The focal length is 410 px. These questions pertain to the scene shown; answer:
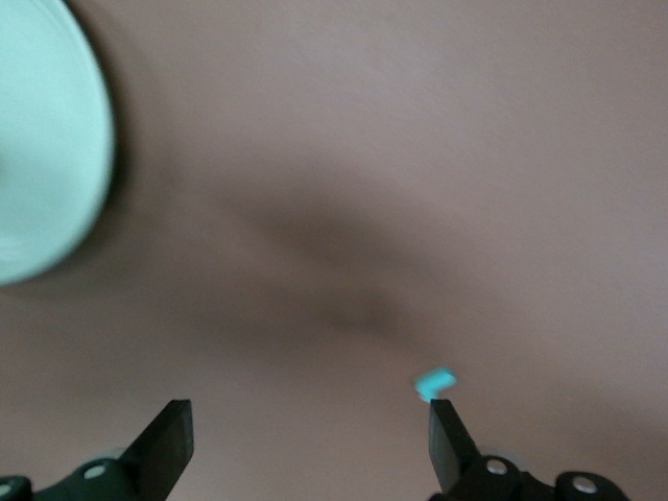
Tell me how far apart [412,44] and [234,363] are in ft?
0.76

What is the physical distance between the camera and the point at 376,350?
0.28 m

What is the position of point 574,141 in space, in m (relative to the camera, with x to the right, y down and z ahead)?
(0.139, -0.067, 0.235)

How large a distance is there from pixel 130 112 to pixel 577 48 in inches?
10.05

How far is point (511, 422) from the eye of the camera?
0.29 m

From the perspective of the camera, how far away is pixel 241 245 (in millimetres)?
257

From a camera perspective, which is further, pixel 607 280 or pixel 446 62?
pixel 607 280

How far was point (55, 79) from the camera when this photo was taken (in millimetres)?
225

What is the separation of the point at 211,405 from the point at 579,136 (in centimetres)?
30.0

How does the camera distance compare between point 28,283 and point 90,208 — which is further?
point 28,283

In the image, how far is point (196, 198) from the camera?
249mm

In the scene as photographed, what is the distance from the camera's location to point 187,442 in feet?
0.48

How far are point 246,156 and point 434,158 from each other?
0.367 ft

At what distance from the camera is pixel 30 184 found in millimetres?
241

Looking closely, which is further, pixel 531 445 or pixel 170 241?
pixel 531 445

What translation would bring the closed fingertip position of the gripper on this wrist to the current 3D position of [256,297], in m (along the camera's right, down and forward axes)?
(-0.043, -0.034, 0.103)

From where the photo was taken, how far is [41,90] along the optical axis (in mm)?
227

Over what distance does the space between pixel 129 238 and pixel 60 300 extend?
2.74 inches

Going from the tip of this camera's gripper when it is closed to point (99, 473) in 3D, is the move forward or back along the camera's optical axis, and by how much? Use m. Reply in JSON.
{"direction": "back", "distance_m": 0.062}

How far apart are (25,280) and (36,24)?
155mm

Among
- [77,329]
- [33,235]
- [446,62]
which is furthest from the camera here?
[77,329]

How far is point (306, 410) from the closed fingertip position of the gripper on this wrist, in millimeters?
139

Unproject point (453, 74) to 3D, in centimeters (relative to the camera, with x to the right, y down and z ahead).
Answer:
(6.5, -10.2, 22.6)

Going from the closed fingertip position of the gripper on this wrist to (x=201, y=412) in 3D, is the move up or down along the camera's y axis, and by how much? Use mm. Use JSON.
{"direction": "down", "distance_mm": 53}

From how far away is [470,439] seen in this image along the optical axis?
119 millimetres

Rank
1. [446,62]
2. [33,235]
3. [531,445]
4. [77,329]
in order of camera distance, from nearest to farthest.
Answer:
[446,62], [33,235], [77,329], [531,445]

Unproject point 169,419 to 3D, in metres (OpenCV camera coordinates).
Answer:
(-0.055, 0.054, 0.132)
